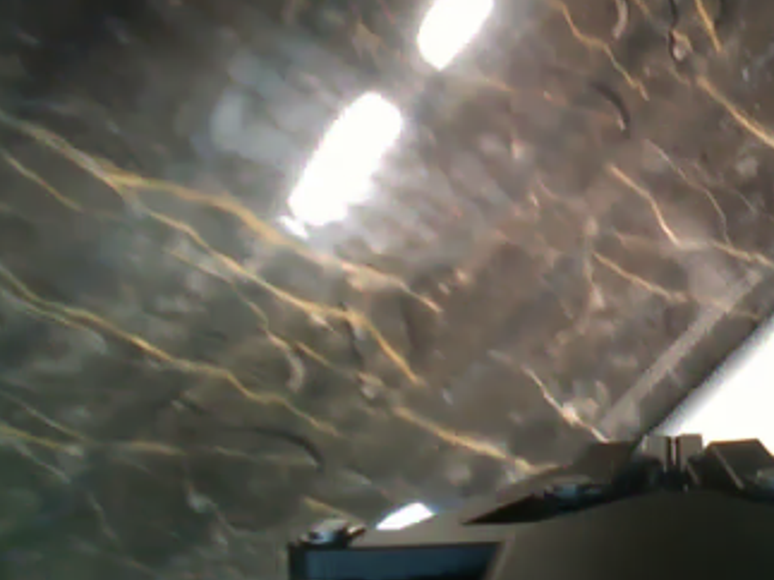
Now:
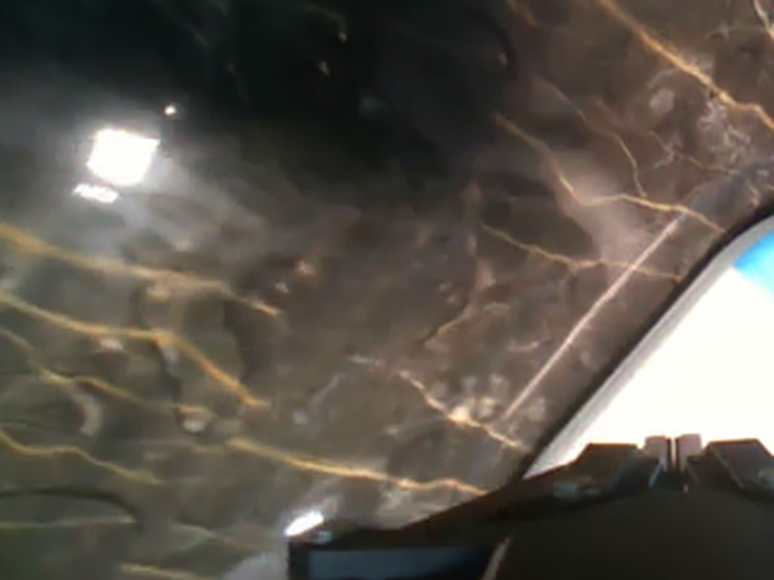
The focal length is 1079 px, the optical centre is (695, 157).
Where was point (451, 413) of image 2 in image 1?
[562, 409]
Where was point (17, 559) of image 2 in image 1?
[230, 480]
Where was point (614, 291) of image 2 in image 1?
[701, 323]
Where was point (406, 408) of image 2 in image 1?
[528, 400]
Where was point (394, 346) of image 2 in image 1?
[522, 347]
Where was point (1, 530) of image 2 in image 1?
[222, 455]
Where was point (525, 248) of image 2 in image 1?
[630, 278]
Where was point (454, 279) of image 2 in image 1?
[572, 297]
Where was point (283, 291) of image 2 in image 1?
[444, 292]
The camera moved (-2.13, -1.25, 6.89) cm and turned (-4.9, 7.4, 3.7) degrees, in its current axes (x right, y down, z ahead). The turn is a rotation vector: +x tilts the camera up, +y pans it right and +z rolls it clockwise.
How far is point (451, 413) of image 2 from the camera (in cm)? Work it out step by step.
Same point in image 1: (562, 409)
Lens distortion: small
Without the rotation = (562, 409) rotated by (4.9, -7.4, -3.7) degrees = (435, 331)
Disparity in y = 331 - 413 = -82 px
Pixels from centre = 331 - 157 = 174 px
Depth = (focal length * move down - pixels from centre * move ahead) / disparity = (1079 * (-1.25) - 174 * 6.89) / (-82) = (-1348.75 - 1198.86) / (-82) = -2547.61 / (-82) = 31.1 cm
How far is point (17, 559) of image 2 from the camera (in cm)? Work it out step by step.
Same point in image 1: (230, 480)
Lens distortion: small
Without the rotation = (230, 480) rotated by (4.9, -7.4, -3.7) degrees = (88, 434)
Disparity in y = 434 - 559 = -125 px
Pixels from centre = 434 - 157 = 277 px
Depth = (focal length * move down - pixels from centre * move ahead) / disparity = (1079 * (-1.25) - 277 * 6.89) / (-125) = (-1348.75 - 1908.53) / (-125) = -3257.28 / (-125) = 26.1 cm
